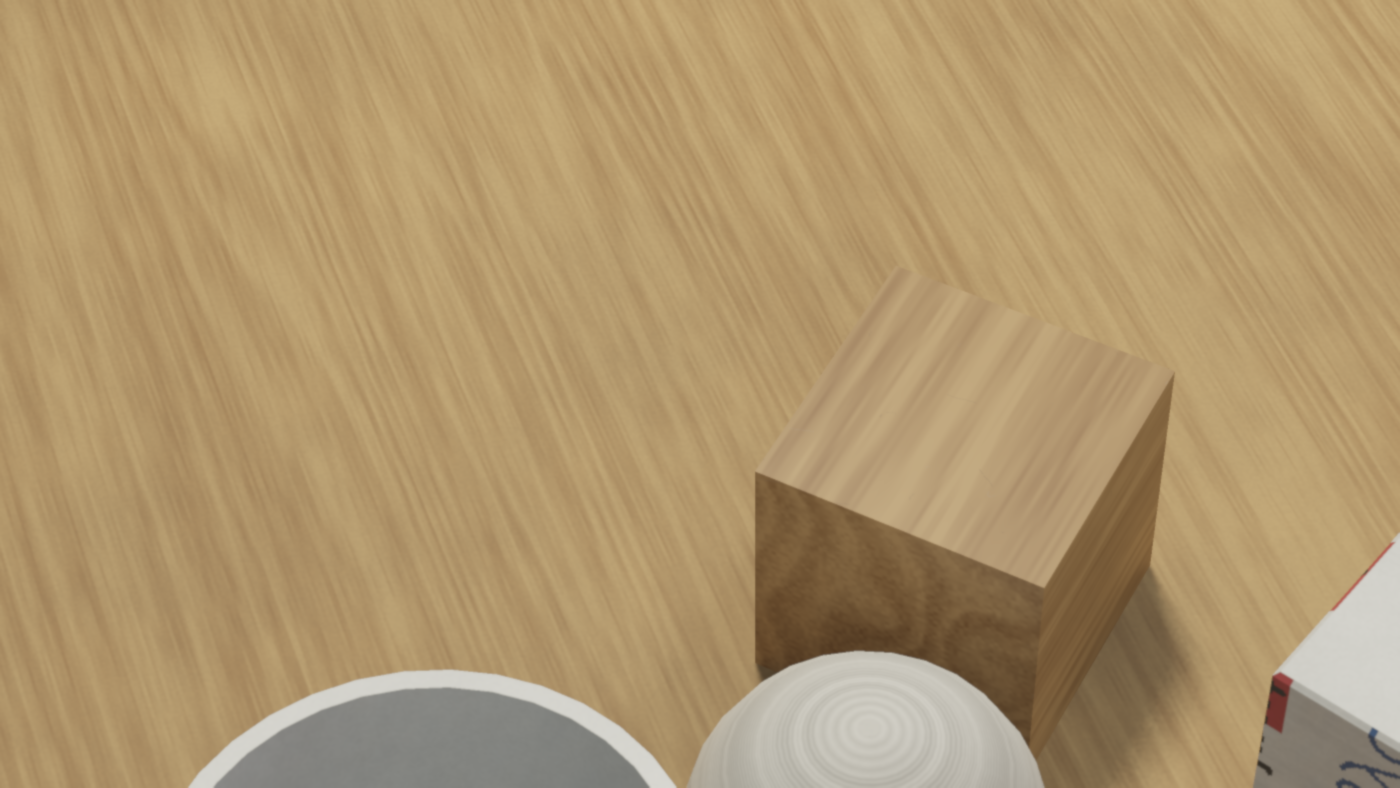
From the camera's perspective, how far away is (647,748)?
0.613 meters

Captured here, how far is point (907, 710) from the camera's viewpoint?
21.59 inches

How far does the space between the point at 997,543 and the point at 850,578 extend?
0.095 feet

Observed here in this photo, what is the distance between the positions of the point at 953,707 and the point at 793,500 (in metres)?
0.051

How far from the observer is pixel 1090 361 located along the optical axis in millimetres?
601

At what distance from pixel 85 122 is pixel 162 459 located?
8.7cm

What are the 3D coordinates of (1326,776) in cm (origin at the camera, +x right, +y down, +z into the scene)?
(9.0, 5.5, 53.3)

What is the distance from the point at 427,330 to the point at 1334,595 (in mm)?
169

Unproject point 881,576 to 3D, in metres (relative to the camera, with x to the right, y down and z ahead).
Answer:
(0.029, 0.029, 0.589)

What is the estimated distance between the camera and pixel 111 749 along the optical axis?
24.18 inches

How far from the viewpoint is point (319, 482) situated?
0.651 m

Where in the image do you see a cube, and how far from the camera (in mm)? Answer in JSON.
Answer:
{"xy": [962, 499], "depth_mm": 582}

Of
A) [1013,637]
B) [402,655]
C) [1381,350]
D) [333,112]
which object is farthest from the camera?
[333,112]

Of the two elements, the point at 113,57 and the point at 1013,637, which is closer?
the point at 1013,637

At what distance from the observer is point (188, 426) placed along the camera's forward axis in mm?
660

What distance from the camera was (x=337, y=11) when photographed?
73.0 centimetres

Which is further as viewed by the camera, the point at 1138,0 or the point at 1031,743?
the point at 1138,0

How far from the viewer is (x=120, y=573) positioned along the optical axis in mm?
638
